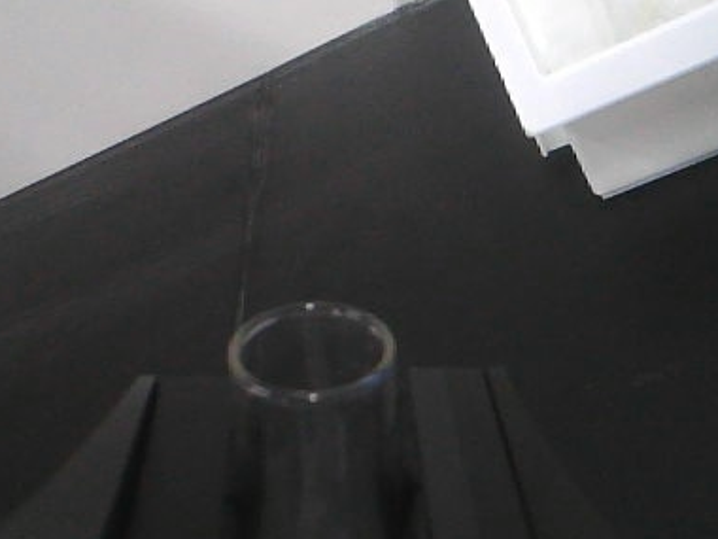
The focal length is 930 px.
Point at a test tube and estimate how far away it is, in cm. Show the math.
Position in the image: (314, 513)
Opposite edges: (251, 500), (389, 497)
Size in pixels = √((389 - 251)² + (500 - 497)²) = 138 px
Real size ≈ 1.4 cm
Distance = focal length × real size / size in pixels = 930 × 1.4 / 138 = 9.4 cm
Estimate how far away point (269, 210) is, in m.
0.48
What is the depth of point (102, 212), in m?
0.59
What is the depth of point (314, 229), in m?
0.45
